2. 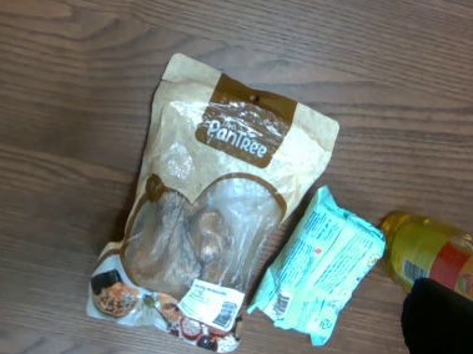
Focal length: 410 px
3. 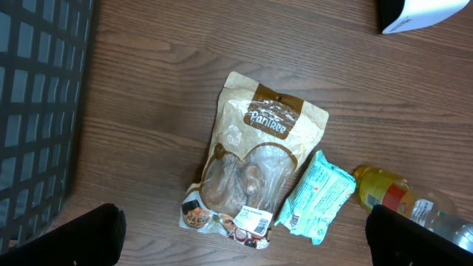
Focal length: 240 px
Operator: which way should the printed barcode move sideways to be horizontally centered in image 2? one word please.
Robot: Left.
